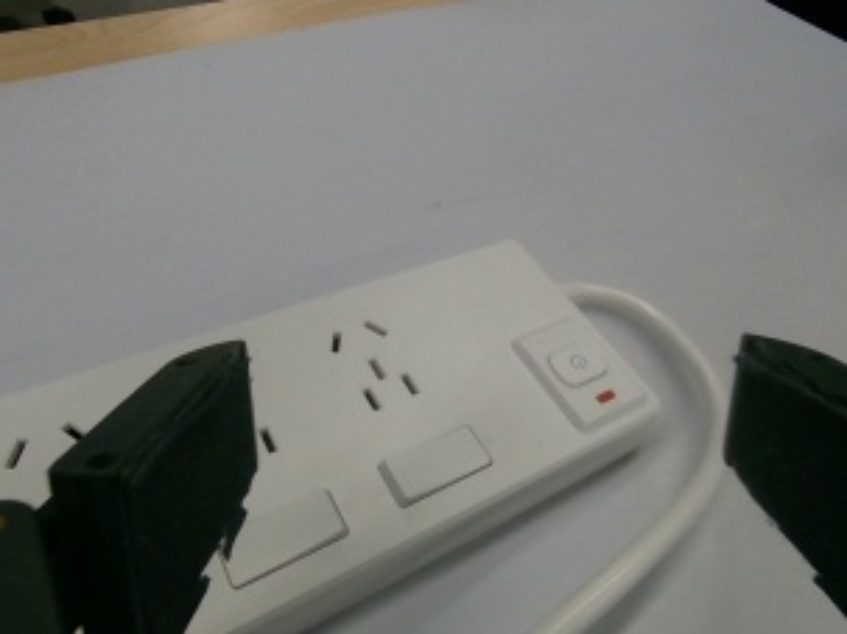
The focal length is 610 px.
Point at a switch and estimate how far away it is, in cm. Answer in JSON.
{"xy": [434, 465], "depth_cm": 16.5}
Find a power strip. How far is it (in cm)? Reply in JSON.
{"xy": [451, 397], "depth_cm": 18.1}
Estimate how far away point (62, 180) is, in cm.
25.6
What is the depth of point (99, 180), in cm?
25.9
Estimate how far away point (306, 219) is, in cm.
26.0
